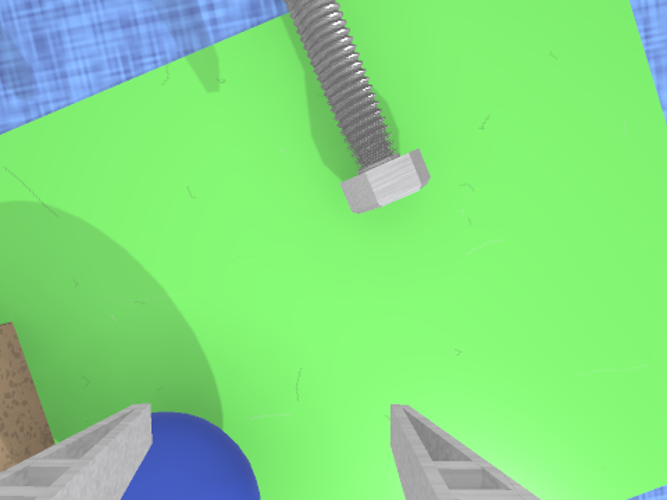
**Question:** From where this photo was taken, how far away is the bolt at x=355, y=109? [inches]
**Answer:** Around 5.5 in

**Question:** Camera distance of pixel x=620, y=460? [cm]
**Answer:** Around 18.1 cm

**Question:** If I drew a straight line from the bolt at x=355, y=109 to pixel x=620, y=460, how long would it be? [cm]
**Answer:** Around 17.1 cm

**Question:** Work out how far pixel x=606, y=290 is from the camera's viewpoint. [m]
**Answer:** Around 0.173 m

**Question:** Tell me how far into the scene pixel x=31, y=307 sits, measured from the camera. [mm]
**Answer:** Around 155 mm

